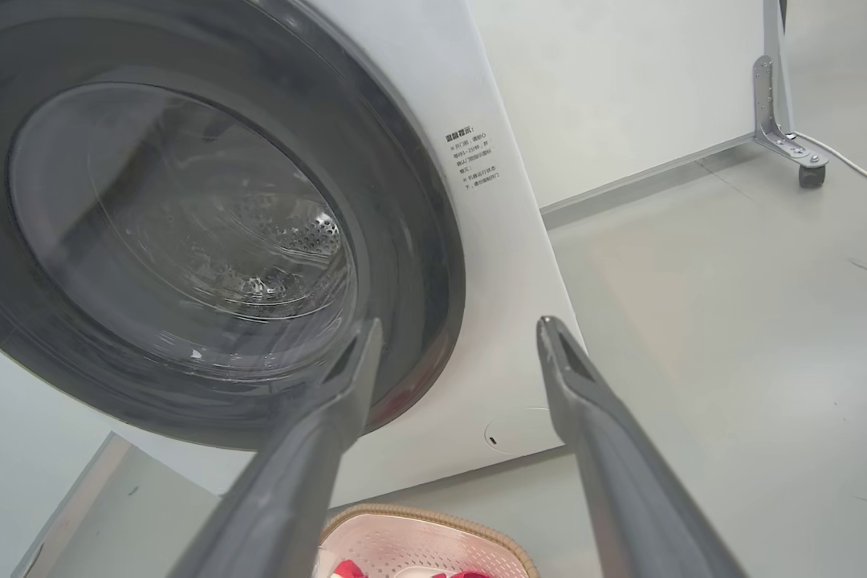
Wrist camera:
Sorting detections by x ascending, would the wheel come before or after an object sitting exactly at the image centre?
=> After.
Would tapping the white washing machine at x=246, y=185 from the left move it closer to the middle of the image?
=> Yes.
